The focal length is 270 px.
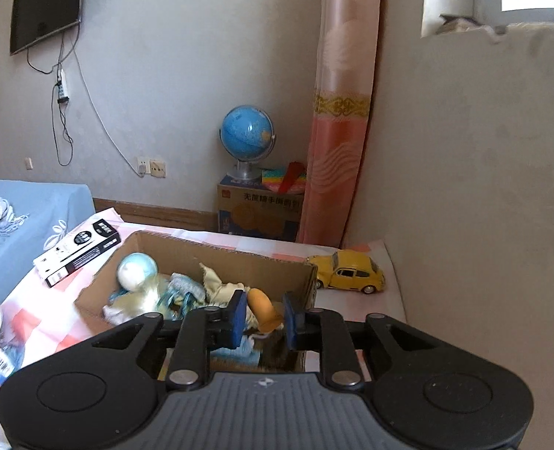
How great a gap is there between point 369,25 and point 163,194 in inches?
47.26

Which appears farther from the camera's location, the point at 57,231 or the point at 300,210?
the point at 300,210

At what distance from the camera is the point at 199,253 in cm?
30.9

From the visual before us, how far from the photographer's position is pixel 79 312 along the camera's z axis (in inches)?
8.04

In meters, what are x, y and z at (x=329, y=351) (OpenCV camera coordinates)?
(0.014, 0.033, 0.067)

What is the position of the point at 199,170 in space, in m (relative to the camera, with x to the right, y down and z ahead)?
(-0.364, -0.256, 1.247)

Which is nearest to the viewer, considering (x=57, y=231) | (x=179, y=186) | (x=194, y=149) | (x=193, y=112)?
(x=57, y=231)

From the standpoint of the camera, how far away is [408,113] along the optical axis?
40.8 cm

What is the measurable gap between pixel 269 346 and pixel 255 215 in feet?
2.665

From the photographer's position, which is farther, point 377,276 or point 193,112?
point 193,112

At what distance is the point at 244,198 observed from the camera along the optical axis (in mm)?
1014

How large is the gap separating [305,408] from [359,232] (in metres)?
0.674

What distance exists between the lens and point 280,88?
1012mm

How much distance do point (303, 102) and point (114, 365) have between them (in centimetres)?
112.4

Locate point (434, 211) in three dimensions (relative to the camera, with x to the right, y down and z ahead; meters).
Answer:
(0.193, -0.018, 0.299)

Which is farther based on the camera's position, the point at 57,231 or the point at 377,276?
the point at 57,231

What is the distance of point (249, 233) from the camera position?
3.587 ft

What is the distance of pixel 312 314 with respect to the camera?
9.6cm

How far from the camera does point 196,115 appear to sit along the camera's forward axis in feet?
3.626

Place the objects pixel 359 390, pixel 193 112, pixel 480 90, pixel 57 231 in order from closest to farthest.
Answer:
pixel 359 390 < pixel 480 90 < pixel 57 231 < pixel 193 112

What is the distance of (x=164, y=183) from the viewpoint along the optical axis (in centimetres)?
130.5

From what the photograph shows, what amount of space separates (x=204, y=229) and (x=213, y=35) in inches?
36.45

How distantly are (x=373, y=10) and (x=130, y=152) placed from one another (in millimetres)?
1236
